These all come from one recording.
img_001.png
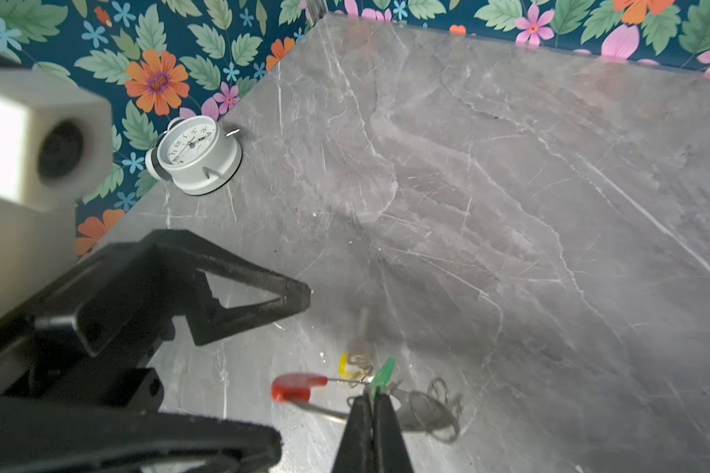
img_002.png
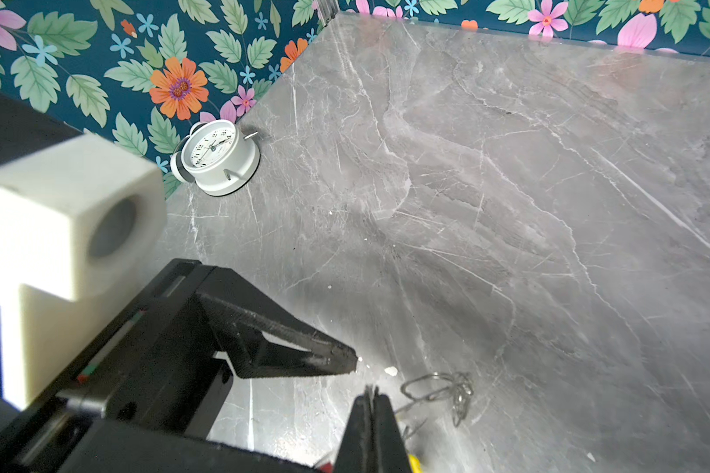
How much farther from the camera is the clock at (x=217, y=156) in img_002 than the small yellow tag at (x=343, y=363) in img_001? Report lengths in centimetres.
16.9 centimeters.
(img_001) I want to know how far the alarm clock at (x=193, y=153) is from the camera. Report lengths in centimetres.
Around 44.7 centimeters.
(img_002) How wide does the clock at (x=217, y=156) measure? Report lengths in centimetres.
Around 12.7 centimeters.
